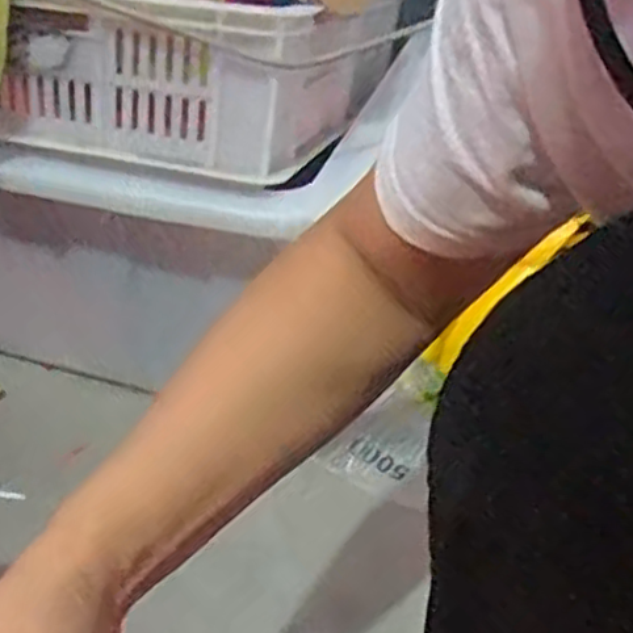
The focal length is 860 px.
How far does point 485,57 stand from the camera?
0.288 meters

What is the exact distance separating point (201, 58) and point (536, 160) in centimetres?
35.6

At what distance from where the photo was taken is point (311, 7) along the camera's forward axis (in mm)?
611

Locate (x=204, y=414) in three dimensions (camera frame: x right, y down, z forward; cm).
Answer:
(-4.8, 4.2, 36.1)

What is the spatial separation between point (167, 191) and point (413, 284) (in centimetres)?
28.5

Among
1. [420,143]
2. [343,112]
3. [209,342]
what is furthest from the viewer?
[343,112]

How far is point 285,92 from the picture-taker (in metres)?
0.618

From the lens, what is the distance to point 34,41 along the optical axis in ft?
2.045

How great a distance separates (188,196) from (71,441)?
12.85 inches

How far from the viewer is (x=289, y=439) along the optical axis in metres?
0.379

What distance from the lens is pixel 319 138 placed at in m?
0.746

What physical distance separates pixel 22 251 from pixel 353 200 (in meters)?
0.470

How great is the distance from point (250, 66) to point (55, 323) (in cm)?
39.0

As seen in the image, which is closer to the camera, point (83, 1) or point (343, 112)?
point (83, 1)

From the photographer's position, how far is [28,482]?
76.6 cm

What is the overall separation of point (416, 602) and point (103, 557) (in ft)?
1.333

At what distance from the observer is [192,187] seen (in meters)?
0.629

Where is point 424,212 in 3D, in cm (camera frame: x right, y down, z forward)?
(4.1, -4.0, 34.1)

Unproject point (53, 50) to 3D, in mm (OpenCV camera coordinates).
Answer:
(-195, -195, 626)

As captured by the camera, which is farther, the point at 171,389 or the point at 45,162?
the point at 45,162

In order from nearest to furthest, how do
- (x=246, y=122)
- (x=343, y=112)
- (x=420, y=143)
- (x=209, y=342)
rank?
(x=420, y=143) → (x=209, y=342) → (x=246, y=122) → (x=343, y=112)

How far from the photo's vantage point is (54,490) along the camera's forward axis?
762 mm
